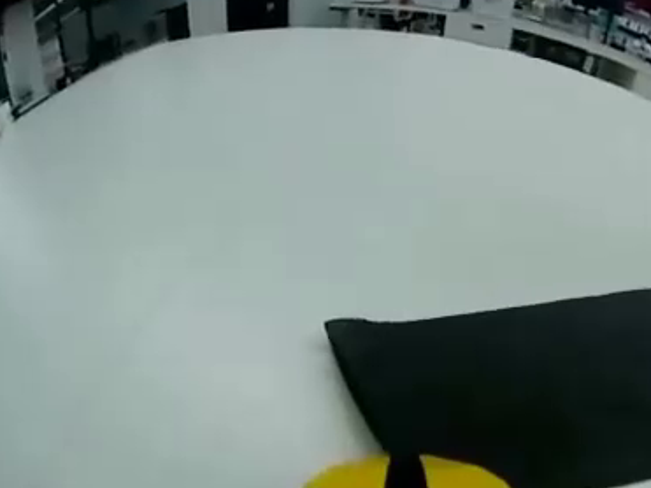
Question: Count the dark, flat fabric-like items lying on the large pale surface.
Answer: There is one dark, flat item on the surface.

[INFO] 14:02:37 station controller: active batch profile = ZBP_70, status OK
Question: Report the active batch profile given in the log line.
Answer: ZBP_70

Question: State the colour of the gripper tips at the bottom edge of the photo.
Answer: The gripper tips are yellow.

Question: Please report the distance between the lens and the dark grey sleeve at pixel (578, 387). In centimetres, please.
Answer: 13.2

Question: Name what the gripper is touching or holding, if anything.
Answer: Apparently the edge of a dark, flat fabric-like item

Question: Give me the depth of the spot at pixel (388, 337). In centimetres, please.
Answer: 16.6

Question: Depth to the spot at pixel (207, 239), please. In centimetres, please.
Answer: 24.0

